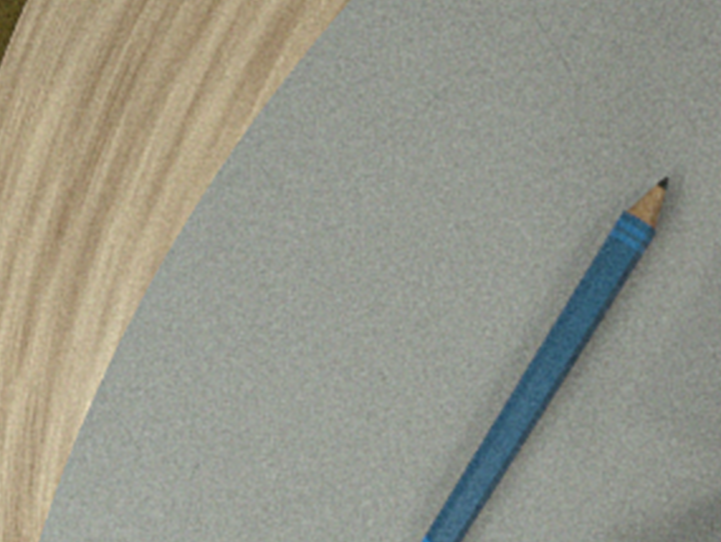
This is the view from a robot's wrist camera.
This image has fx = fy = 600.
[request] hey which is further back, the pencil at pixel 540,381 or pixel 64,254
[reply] Pixel 64,254.
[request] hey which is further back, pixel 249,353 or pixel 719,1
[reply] Pixel 249,353.
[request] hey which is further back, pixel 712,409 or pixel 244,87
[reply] Pixel 244,87.
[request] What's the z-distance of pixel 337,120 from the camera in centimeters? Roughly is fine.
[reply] 15 cm.
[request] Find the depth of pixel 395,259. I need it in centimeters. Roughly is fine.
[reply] 15 cm.
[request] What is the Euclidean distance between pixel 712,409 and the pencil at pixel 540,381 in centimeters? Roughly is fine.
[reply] 4 cm.
